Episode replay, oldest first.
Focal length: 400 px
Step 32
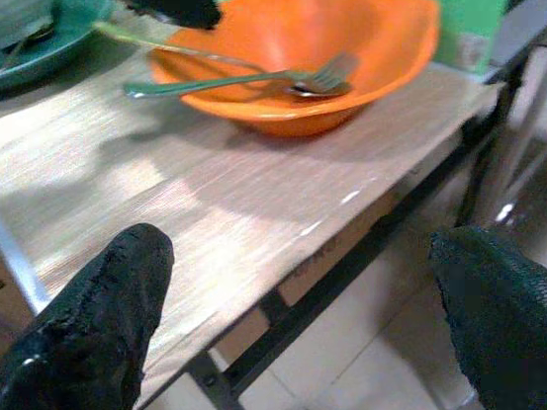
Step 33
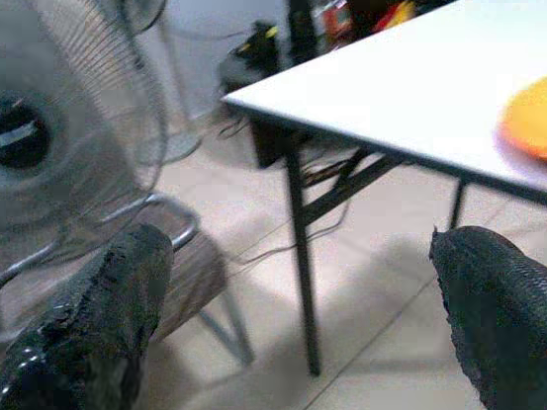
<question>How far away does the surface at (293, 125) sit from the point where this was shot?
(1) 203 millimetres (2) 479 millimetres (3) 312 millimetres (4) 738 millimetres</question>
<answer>2</answer>
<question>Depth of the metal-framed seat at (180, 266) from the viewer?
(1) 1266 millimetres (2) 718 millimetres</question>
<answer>2</answer>
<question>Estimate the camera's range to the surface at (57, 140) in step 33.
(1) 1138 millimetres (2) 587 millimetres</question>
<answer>2</answer>
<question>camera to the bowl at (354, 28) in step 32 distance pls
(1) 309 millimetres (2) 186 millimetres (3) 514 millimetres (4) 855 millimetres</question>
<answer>1</answer>
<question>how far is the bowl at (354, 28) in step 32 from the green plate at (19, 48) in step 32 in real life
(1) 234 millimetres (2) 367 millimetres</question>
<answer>2</answer>
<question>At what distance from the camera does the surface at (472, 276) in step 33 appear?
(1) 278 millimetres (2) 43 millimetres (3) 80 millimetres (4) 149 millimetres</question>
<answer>3</answer>
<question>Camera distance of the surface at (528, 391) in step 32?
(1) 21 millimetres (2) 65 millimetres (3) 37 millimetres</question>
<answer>2</answer>
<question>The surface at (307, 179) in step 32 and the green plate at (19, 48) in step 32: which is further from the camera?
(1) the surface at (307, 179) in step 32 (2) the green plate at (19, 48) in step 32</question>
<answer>2</answer>
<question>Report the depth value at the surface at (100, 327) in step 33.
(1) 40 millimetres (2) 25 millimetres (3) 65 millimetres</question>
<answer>3</answer>
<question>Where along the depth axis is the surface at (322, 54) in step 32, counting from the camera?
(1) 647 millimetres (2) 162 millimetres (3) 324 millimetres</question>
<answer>3</answer>
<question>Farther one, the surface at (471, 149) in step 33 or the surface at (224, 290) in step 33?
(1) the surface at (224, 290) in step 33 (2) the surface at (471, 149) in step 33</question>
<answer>1</answer>
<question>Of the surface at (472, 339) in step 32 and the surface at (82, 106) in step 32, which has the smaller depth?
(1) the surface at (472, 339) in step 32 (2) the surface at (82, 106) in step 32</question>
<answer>1</answer>
